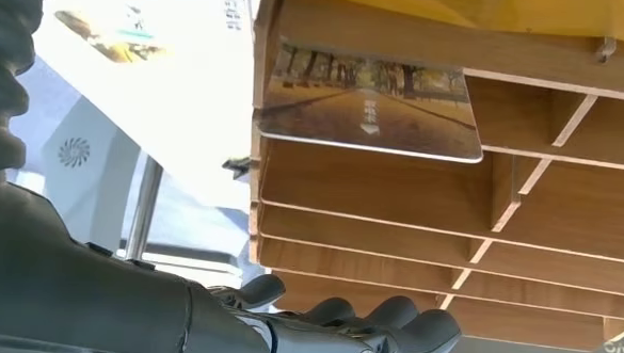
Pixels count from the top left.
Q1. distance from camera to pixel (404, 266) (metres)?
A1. 0.233 m

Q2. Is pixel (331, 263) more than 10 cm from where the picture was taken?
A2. Yes

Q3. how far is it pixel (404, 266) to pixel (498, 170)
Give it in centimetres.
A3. 7.1 cm

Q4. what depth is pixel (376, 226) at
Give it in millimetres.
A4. 213 mm

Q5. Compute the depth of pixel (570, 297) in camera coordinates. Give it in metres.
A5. 0.226 m

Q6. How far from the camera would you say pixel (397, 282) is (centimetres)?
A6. 23.1 cm

